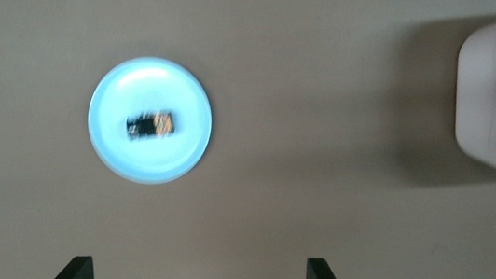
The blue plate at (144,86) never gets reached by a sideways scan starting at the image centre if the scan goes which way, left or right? Right.
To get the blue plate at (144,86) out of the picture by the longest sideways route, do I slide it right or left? Right.
